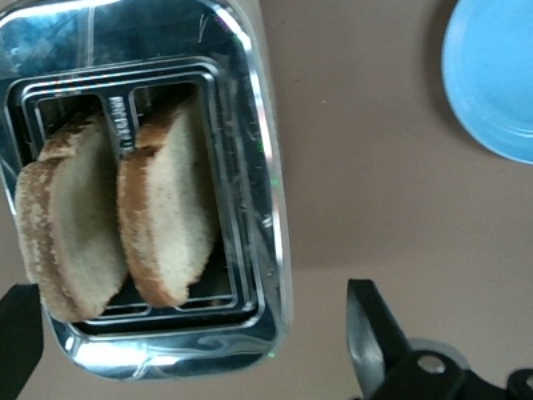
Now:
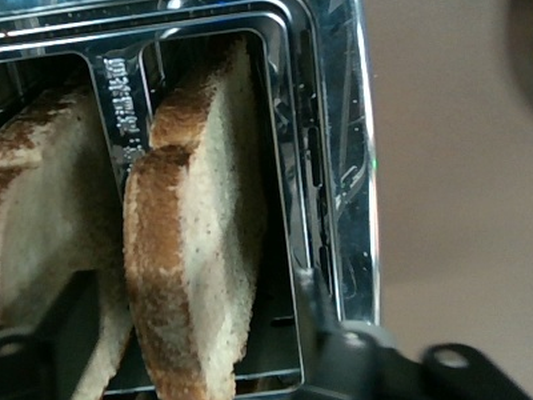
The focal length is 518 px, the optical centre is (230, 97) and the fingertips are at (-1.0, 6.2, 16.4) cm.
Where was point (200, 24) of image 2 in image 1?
[164, 78]
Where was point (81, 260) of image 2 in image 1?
[98, 216]
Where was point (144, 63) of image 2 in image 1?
[135, 99]
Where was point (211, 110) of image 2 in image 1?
[173, 126]
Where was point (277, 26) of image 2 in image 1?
[208, 79]
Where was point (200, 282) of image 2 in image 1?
[162, 225]
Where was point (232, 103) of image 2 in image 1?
[195, 122]
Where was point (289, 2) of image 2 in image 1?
[213, 66]
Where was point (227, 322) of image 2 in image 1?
[184, 257]
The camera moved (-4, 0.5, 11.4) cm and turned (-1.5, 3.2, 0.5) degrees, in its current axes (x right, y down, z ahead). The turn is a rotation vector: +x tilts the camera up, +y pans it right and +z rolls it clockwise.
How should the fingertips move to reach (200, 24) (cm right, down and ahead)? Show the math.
Same point in image 1: (164, 78)
Lens distortion: small
Without the rotation = (164, 78) rotated by (1.5, -3.2, -0.5) degrees = (134, 65)
Disparity in x = 134 - 200 = -66 px
Pixels from centre = 134 - 230 = -96 px
Depth = (focal length × move right - pixels from centre × move ahead) / disparity = (518 × (-4) - (-96) × 11.4) / (-66) = (-2072 - (-1094.4)) / (-66) = -977.6 / (-66) = 14.8 cm
Right of the camera = (x - centre x) × depth / focal length = (200 - 230) × 14.8 / 518 = -0.9 cm
Down from the camera = (y - centre y) × depth / focal length = (24 - 97) × 14.8 / 518 = -2.1 cm
From the fingertips = (right, down, depth) - fingertips = (-0.9, -2.1, 14.8) - (-1.0, 6.2, 16.4) = (0.1, -8.3, -1.6) cm
If I closed now, would that point be between the fingertips? no
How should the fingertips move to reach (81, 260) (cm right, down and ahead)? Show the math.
Same point in image 1: (98, 216)
Lens distortion: small
Without the rotation = (98, 216) rotated by (1.5, -3.2, -0.5) degrees = (69, 205)
Disparity in y = 205 - 260 = -55 px
Pixels from centre = 205 - 97 = 108 px
Depth = (focal length × move down - pixels from centre × move ahead) / disparity = (518 × 0.5 - 108 × 11.4) / (-55) = (259 - 1231.2) / (-55) = -972.2 / (-55) = 17.7 cm
Right of the camera = (x - centre x) × depth / focal length = (81 - 230) × 17.7 / 518 = -5.1 cm
Down from the camera = (y - centre y) × depth / focal length = (260 - 97) × 17.7 / 518 = 5.6 cm
From the fingertips = (right, down, depth) - fingertips = (-5.1, 5.6, 17.7) - (-1.0, 6.2, 16.4) = (-4.1, -0.6, 1.3) cm
If I closed now, would that point be between the fingertips? maybe
